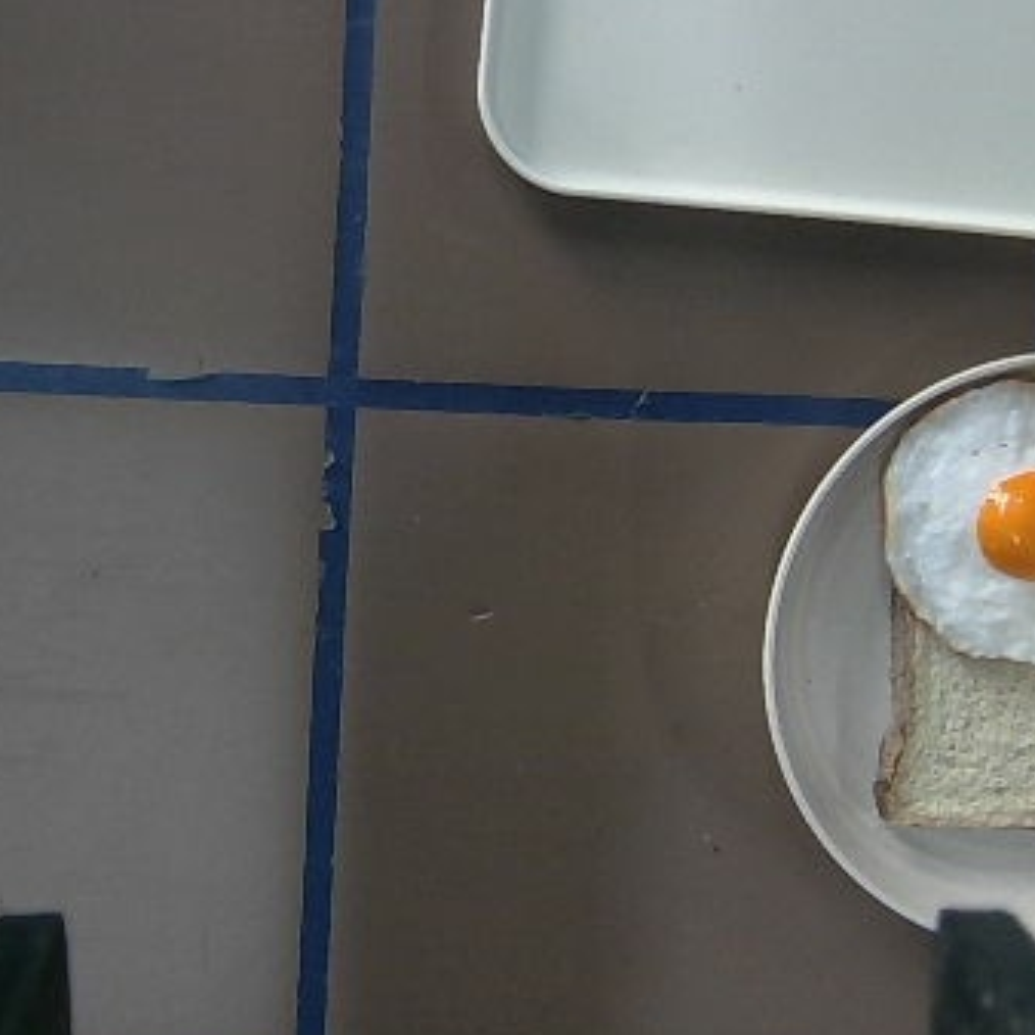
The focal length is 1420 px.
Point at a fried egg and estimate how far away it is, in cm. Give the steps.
Position in the image: (1021, 488)
Opposite edges: (1021, 381), (1021, 659)
Size in pixels = 659 - 381 = 278 px
Physical size ~ 9.0 cm
Depth = focal length * physical size / size in pixels = 1420 * 9.0 / 278 = 46.0 cm
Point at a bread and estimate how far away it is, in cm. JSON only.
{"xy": [972, 727], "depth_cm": 46.9}
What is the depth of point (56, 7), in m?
0.459
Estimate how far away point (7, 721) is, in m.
0.473
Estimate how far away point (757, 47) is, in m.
0.469
